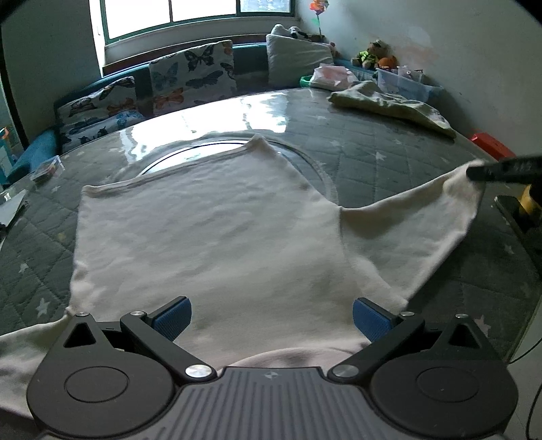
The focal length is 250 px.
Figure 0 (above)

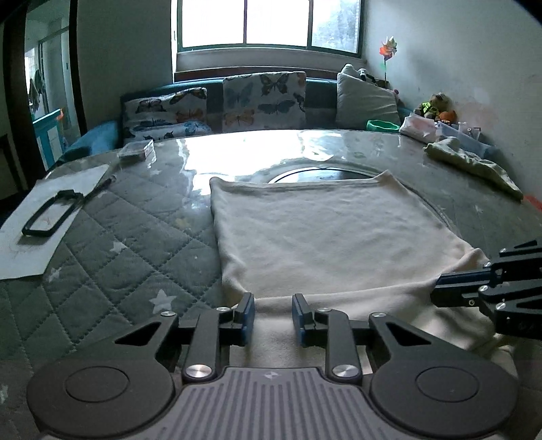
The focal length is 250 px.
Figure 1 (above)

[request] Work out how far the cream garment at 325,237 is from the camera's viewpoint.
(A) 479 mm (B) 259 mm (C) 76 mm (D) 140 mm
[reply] B
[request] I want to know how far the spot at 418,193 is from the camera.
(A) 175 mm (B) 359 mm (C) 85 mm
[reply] B
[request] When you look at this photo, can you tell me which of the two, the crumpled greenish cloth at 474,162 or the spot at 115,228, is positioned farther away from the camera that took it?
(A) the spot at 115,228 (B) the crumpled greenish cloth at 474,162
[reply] B
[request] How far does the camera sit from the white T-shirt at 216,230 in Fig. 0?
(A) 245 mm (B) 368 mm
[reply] A
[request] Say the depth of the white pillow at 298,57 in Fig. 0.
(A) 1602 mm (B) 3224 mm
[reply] A
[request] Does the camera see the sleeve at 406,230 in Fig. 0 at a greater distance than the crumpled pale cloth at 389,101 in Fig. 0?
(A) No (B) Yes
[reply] A
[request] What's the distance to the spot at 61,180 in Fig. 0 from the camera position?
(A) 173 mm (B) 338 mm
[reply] B
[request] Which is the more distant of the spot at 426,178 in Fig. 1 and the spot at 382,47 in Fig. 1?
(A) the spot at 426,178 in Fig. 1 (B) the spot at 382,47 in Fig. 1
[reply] B
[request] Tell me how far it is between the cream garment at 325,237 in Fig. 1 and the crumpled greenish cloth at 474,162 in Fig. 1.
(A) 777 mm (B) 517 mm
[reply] B
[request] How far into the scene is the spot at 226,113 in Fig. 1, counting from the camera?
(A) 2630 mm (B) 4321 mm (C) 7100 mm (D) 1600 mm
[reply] D
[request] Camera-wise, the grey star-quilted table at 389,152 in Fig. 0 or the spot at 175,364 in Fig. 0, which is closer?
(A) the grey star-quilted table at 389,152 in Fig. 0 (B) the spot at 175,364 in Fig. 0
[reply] B
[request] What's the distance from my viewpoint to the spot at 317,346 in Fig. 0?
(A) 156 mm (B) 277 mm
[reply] A
